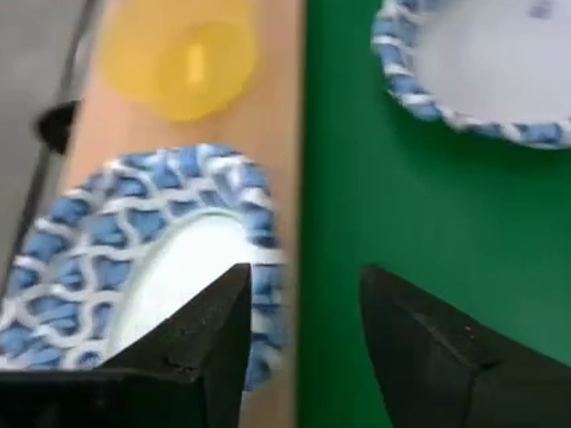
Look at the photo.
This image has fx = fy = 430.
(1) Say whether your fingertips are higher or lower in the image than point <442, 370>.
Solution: higher
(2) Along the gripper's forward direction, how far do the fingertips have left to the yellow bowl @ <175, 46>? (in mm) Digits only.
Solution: 279
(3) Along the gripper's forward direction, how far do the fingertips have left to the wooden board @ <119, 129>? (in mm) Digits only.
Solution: 253
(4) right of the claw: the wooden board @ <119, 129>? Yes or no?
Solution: no
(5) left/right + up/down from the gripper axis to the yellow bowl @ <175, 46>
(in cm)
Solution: left: 8.6 / up: 5.8
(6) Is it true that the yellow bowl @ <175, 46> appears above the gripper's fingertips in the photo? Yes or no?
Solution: yes
